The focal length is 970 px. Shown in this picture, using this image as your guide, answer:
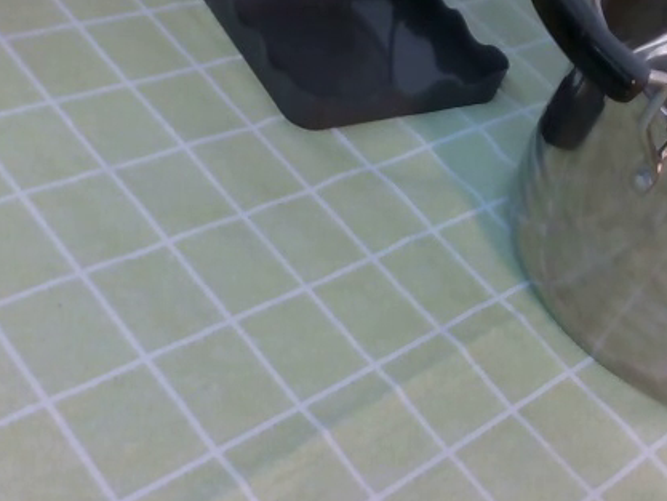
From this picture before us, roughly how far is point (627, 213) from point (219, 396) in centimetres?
17.7

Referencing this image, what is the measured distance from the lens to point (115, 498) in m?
0.338

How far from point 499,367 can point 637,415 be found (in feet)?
0.214

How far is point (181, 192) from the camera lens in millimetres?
439

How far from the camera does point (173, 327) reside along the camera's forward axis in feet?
1.282

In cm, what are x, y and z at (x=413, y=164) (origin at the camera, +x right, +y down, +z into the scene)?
(4.1, -4.4, 49.3)

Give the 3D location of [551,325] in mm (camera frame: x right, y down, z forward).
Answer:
(101, 35, 443)

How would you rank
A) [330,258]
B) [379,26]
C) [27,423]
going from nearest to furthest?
[27,423] → [330,258] → [379,26]

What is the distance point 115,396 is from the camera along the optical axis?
1.195 ft

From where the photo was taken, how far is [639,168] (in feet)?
1.209

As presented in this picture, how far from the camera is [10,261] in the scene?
39.2 centimetres

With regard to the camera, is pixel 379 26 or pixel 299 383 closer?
pixel 299 383

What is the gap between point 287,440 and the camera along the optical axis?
369 millimetres

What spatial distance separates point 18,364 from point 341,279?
0.138 m

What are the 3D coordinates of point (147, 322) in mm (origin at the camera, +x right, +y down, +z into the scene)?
(-73, 29, 389)

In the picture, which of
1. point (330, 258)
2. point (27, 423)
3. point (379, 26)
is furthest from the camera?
point (379, 26)

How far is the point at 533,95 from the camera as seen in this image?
55.8 centimetres

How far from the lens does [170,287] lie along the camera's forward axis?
40.3cm

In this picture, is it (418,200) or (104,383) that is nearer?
(104,383)

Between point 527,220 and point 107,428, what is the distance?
0.696ft

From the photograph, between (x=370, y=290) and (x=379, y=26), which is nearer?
(x=370, y=290)

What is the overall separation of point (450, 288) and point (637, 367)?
9.0cm

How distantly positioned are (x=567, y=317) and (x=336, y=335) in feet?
0.359
